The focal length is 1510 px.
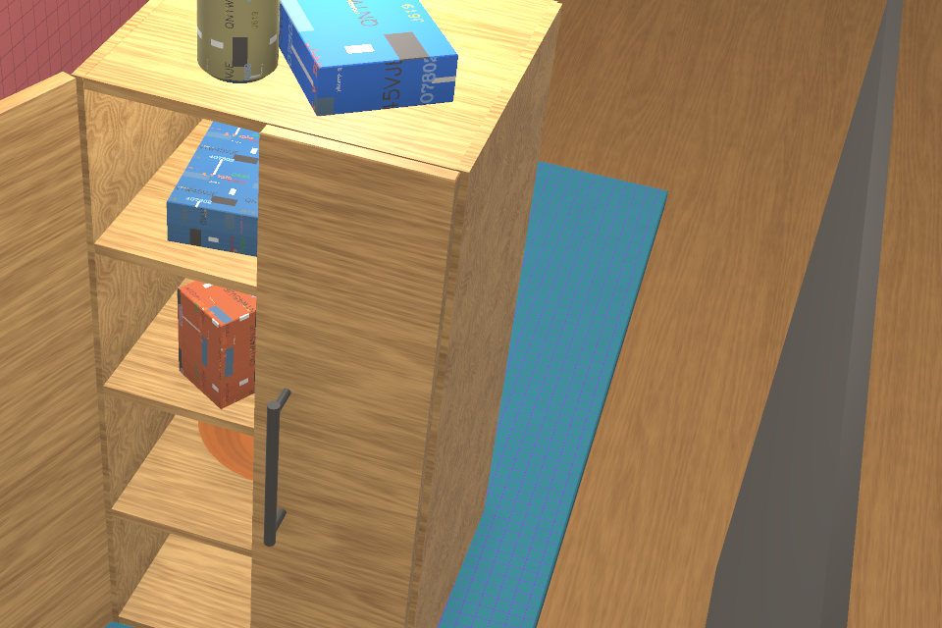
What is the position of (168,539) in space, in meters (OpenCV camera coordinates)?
(-0.331, 0.246, 1.647)

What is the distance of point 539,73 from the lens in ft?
4.319

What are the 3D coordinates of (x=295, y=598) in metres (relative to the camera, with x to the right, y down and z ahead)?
(-0.167, 0.271, 1.436)

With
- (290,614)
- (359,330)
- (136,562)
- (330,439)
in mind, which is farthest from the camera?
(136,562)

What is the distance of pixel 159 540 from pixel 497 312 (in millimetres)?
474

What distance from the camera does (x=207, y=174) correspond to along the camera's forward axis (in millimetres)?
1286

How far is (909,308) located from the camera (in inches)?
136.55

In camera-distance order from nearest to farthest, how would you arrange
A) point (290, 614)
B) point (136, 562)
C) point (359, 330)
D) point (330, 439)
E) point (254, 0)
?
point (254, 0)
point (359, 330)
point (330, 439)
point (290, 614)
point (136, 562)

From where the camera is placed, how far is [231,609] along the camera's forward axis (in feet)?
5.182

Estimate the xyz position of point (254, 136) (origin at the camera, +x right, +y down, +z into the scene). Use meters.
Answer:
(-0.192, -0.158, 1.340)

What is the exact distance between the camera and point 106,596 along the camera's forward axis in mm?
1530

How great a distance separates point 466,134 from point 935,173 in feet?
10.042

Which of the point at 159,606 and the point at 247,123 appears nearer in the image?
the point at 247,123

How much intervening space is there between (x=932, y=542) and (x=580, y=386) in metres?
1.253

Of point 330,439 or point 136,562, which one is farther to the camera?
point 136,562

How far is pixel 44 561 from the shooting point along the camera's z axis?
4.635 ft

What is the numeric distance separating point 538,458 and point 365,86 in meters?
0.771

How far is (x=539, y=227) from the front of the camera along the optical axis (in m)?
2.204

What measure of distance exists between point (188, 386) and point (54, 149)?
283 mm

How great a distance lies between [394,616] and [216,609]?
25.8cm

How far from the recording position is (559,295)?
207.9 centimetres

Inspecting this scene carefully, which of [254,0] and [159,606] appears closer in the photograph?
[254,0]

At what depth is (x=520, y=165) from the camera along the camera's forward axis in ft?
4.420
